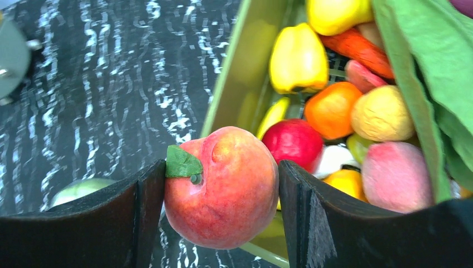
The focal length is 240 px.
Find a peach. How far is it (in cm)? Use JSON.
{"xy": [221, 210], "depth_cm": 11.8}
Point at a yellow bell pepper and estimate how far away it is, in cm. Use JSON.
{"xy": [298, 61], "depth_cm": 28.9}
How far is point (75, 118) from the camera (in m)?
0.524
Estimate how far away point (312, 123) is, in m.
0.289
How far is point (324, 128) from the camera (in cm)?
28.3
